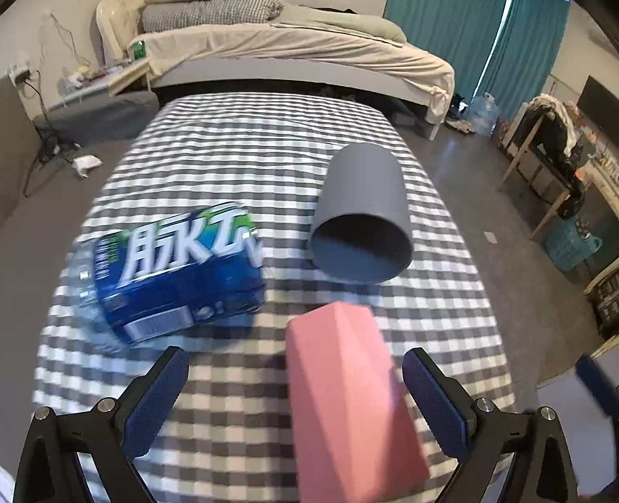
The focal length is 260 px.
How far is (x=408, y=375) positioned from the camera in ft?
0.338

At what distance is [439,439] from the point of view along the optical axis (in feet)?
0.218

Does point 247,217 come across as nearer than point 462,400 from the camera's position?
No

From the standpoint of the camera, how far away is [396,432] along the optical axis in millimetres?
87

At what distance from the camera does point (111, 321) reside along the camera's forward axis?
0.330 feet

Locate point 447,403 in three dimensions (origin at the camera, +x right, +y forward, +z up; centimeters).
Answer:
(4.7, 6.8, -4.9)

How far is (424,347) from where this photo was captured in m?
0.172

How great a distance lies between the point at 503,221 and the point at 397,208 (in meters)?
1.509

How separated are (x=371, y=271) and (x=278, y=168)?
14.9 cm

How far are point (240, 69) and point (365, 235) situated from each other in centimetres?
144.1

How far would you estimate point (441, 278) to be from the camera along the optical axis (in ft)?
0.708

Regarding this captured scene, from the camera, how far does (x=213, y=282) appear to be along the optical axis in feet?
0.400

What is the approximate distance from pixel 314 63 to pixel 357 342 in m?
1.532

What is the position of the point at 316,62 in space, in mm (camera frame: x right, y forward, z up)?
(55, 1186, 1053)

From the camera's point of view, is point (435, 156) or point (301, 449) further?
point (435, 156)

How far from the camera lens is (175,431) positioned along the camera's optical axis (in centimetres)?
11.3

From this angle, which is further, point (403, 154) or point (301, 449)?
point (403, 154)
